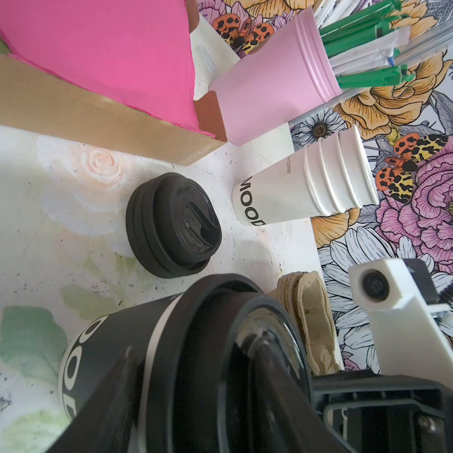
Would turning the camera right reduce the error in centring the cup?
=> yes
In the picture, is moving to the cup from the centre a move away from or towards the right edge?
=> towards
